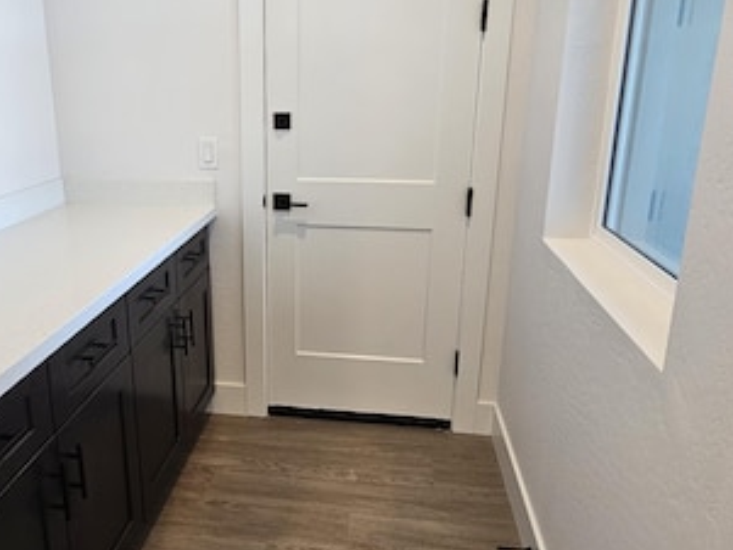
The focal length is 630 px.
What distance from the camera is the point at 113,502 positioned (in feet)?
5.36

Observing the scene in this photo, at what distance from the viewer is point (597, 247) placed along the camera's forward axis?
191cm

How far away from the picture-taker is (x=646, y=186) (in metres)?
1.65

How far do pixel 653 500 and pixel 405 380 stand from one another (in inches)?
59.9

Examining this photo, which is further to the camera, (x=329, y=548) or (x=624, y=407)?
(x=329, y=548)

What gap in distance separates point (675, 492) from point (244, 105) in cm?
182

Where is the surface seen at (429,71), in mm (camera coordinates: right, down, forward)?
(210, -740, 2299)

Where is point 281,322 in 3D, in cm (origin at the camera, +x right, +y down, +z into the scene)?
(-37, 19, 261)

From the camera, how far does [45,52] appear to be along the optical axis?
7.38 feet

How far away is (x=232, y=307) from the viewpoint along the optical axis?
258cm

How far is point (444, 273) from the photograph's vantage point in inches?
99.4

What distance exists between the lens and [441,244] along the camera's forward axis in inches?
98.0

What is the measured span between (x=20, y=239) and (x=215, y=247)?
2.57 feet

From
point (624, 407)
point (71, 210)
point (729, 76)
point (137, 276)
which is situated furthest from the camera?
point (71, 210)

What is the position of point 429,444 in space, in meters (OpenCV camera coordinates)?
(0.23, 0.67, 2.62)

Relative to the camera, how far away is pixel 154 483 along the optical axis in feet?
6.45

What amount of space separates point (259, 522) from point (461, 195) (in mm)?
1360

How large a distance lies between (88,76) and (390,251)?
4.49 feet

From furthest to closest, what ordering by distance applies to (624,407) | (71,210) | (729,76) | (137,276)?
1. (71,210)
2. (137,276)
3. (624,407)
4. (729,76)

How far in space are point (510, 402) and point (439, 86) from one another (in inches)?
46.4

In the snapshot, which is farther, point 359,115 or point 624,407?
point 359,115

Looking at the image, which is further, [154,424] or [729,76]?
[154,424]

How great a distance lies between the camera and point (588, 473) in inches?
61.5
